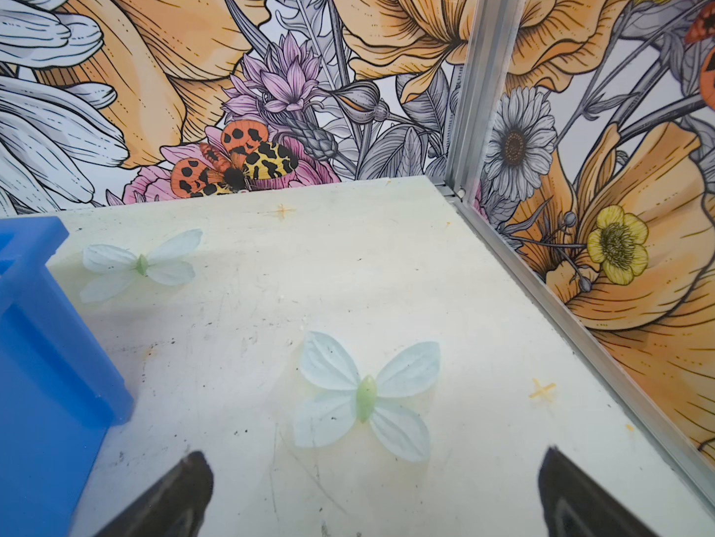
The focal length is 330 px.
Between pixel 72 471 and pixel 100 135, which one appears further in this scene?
pixel 100 135

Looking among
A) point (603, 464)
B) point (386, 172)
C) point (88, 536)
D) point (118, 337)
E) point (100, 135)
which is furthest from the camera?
point (386, 172)

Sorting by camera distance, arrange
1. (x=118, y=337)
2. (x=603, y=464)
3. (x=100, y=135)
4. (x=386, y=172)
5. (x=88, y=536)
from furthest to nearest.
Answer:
(x=386, y=172)
(x=100, y=135)
(x=118, y=337)
(x=603, y=464)
(x=88, y=536)

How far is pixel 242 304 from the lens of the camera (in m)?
0.28

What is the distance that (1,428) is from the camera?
0.446 feet

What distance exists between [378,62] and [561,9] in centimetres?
19.8

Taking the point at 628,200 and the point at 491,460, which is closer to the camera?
the point at 491,460

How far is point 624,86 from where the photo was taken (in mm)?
263

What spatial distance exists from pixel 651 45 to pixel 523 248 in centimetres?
20.5

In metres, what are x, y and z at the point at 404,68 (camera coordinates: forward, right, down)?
(0.427, 0.062, -0.238)

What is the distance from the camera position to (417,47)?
0.41 m

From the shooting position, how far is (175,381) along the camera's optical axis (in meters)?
0.23

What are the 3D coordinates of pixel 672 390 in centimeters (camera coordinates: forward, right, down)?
(24.8, 25.0, 9.0)

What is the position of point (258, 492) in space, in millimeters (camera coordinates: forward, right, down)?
(182, -54, 114)

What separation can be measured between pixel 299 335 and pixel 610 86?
32.6 cm

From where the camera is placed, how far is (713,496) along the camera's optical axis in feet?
0.59

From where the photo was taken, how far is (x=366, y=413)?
21.4 cm

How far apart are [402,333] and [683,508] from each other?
189mm

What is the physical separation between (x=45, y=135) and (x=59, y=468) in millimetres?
355

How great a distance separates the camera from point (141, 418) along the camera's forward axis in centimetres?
21.3

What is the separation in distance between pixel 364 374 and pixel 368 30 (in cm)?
36.4

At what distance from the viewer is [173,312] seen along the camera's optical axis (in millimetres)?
279
